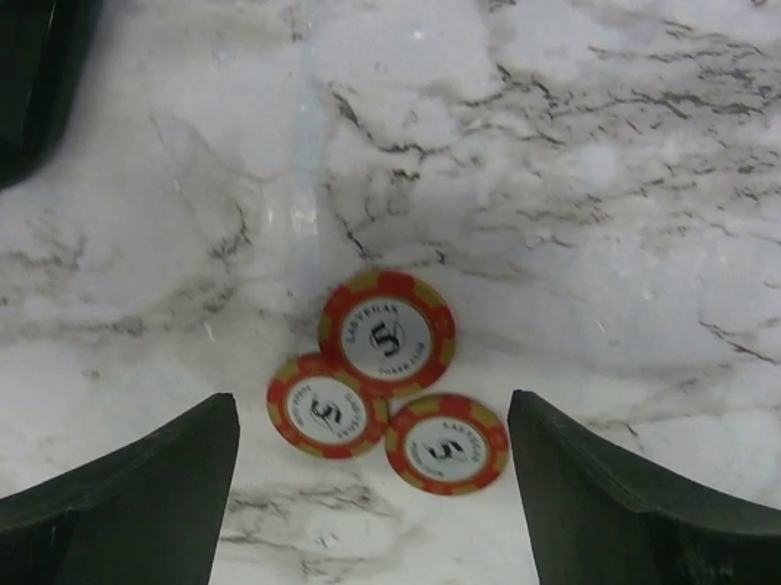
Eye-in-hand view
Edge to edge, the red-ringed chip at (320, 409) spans 3.8cm.
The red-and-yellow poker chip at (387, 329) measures 3.9cm across.
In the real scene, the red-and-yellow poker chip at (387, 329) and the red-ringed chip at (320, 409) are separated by 3.9cm, point to point.
